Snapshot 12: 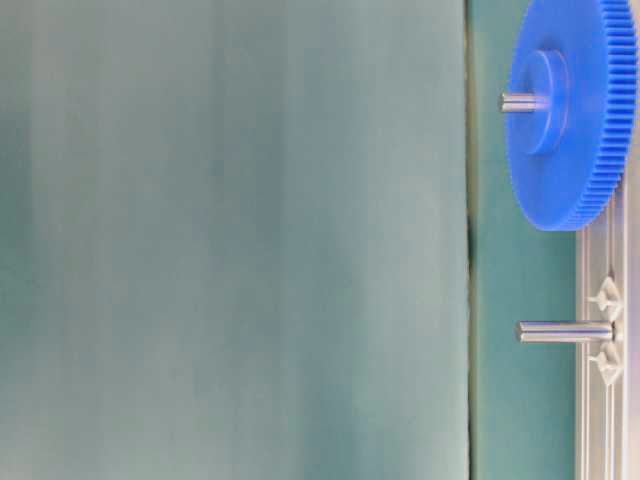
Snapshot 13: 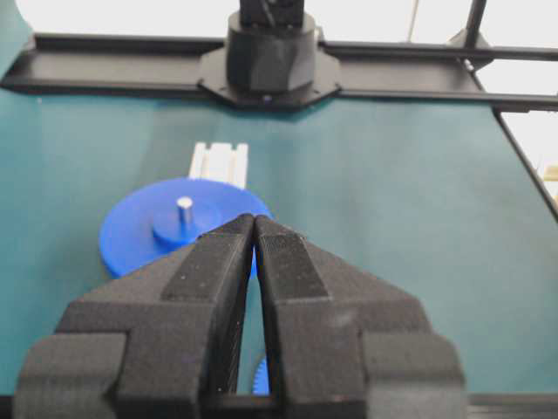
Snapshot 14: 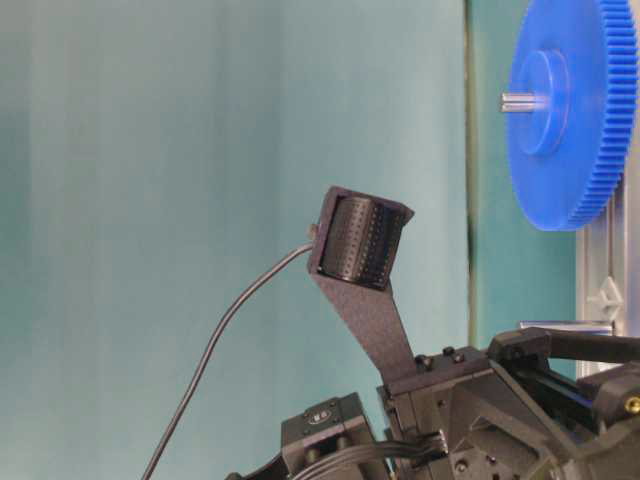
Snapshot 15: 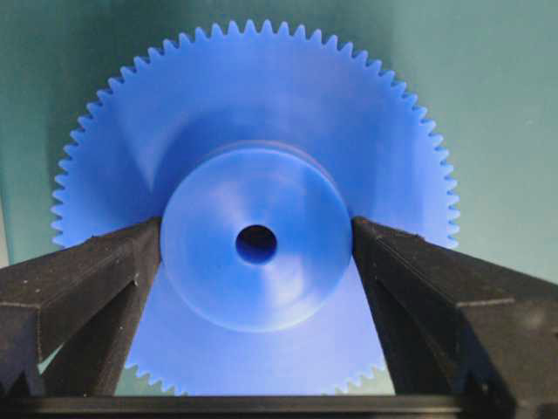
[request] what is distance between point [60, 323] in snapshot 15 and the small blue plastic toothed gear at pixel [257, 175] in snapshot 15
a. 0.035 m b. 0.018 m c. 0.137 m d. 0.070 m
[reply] d. 0.070 m
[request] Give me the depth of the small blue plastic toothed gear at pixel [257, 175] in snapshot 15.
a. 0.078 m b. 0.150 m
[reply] b. 0.150 m
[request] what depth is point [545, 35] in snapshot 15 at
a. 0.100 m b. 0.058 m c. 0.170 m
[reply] c. 0.170 m
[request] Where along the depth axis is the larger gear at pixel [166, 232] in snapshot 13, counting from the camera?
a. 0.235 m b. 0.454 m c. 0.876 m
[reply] b. 0.454 m
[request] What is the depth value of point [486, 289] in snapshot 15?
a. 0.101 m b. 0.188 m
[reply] a. 0.101 m
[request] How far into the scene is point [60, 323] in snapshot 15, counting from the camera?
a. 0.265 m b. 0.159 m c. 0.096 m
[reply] c. 0.096 m
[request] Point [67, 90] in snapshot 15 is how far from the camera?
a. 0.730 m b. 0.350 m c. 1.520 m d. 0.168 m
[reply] d. 0.168 m
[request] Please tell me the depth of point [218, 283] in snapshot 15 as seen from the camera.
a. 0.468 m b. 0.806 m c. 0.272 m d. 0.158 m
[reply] d. 0.158 m
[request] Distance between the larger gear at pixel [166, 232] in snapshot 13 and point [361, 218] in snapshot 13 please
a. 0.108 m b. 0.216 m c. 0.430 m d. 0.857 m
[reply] b. 0.216 m
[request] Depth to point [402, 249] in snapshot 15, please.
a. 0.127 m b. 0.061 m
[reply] a. 0.127 m
